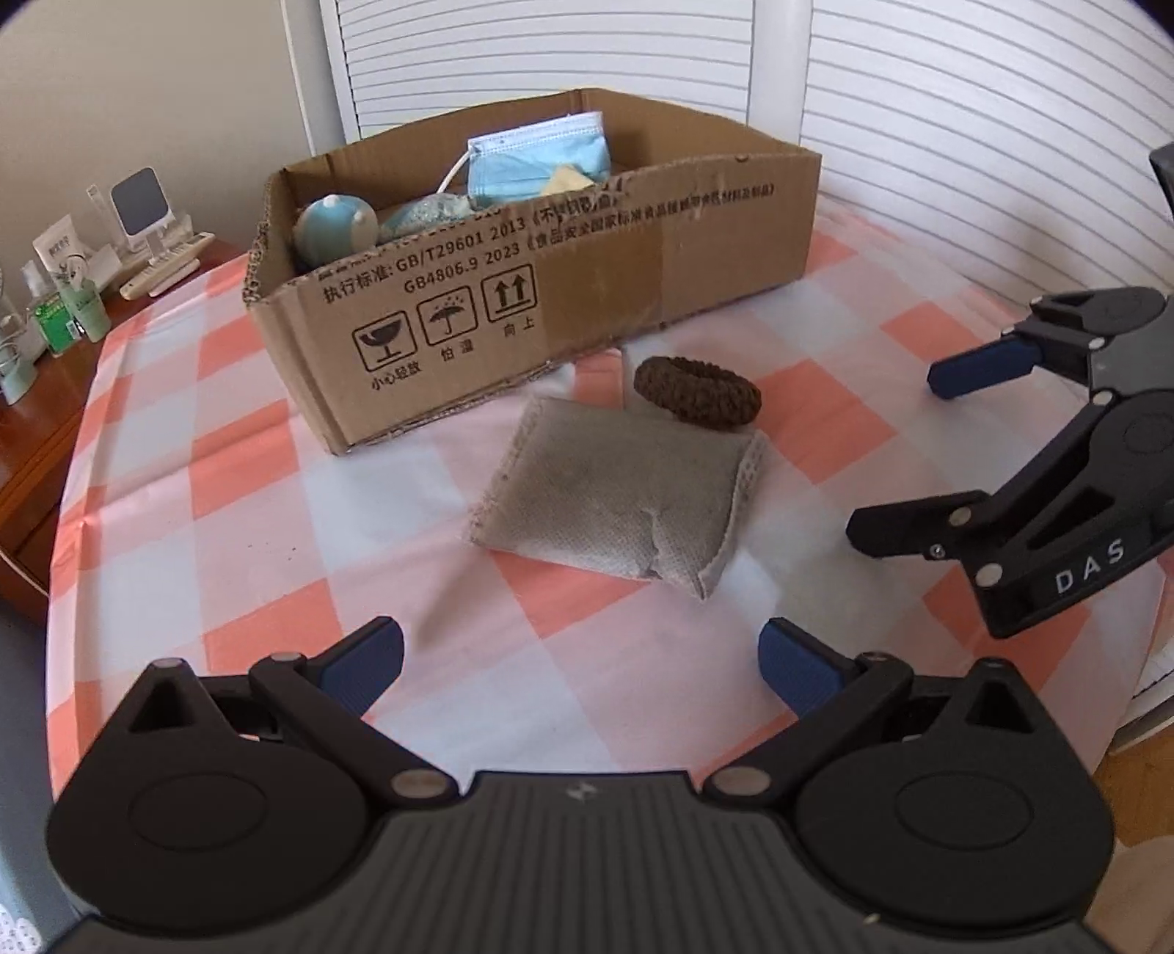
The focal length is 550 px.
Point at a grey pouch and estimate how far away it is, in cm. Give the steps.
Pixel: (593, 488)
Opposite edges: (503, 461), (740, 518)
Span in pixels = sqrt((740 - 503)^2 + (518 - 461)^2) = 244 px
True span ≈ 8.3 cm
Depth = focal length * true span / span in pixels = 550 * 8.3 / 244 = 18.7 cm
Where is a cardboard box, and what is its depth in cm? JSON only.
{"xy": [405, 332], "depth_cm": 18.1}
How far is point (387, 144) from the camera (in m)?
0.32
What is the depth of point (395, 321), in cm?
17.6
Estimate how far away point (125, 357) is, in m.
0.28
